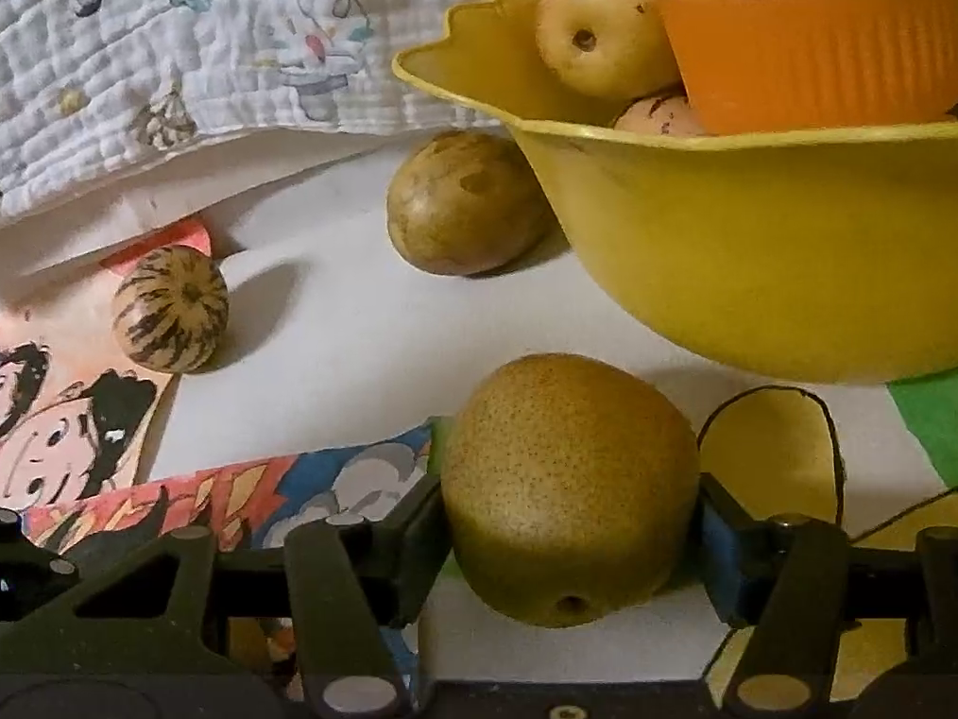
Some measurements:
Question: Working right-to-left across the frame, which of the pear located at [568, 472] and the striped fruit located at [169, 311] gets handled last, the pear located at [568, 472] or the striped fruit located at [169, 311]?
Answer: the striped fruit

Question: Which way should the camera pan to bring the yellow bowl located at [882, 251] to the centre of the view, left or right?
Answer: right

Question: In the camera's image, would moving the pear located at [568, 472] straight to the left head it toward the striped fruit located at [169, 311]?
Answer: yes

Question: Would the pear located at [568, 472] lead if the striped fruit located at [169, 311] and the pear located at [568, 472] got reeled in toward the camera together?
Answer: yes

